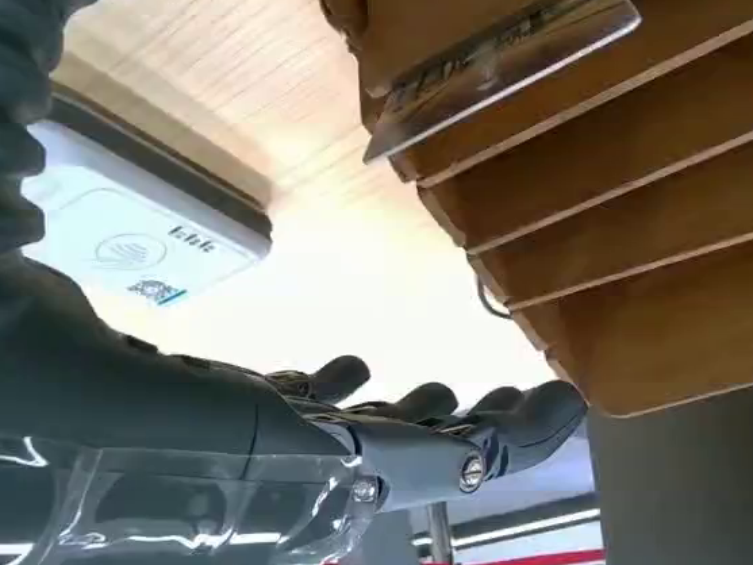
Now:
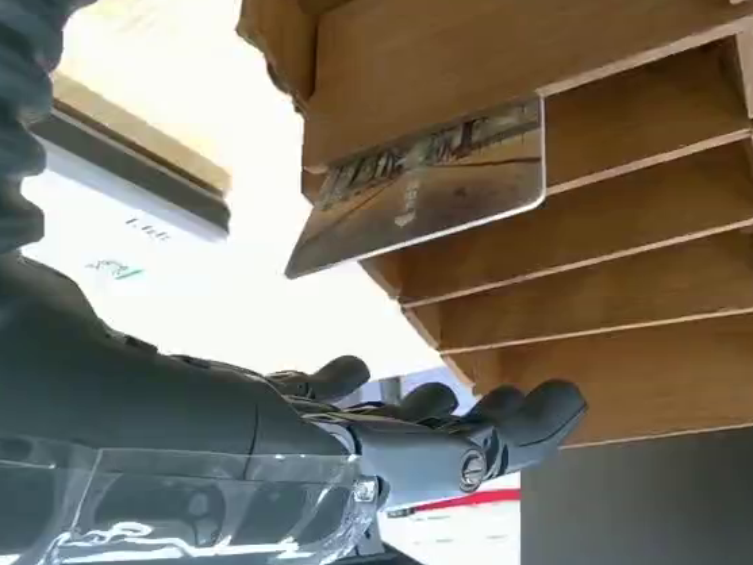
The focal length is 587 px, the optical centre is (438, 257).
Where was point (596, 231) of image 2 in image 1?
[670, 140]
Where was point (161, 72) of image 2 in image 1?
[203, 68]
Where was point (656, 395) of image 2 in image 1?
[744, 340]
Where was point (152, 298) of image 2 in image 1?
[192, 335]
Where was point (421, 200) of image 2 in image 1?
[499, 70]
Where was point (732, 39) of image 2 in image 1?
out of view
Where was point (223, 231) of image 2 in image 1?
[266, 240]
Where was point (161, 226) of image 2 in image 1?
[204, 234]
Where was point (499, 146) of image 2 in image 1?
[572, 14]
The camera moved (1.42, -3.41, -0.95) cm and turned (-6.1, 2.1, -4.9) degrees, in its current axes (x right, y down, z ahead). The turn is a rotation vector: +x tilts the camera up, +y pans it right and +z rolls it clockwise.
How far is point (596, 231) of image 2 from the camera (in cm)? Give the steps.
In image 1: (670, 140)
Lens distortion: small
With the camera's turn undone = (670, 140) rotated by (6.1, -2.1, 4.9) degrees = (663, 95)
Disparity in y = 95 - 231 = -136 px
Pixels from centre = 95 - 257 = -162 px
Depth = (focal length × move down - pixels from centre × move ahead) / disparity = (587 × (-3.41) - (-162) × (-0.95)) / (-136) = (-2001.67 - 153.9) / (-136) = -2155.57 / (-136) = 15.8 cm
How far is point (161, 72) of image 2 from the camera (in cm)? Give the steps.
In image 1: (203, 68)
Lens distortion: small
With the camera's turn undone = (203, 68) rotated by (6.1, -2.1, 4.9) degrees = (188, -29)
Disparity in y = -29 - 72 = -101 px
Pixels from centre = -29 - 257 = -286 px
Depth = (focal length × move down - pixels from centre × move ahead) / disparity = (587 × (-3.41) - (-286) × (-0.95)) / (-101) = (-2001.67 - 271.7) / (-101) = -2273.37 / (-101) = 22.5 cm
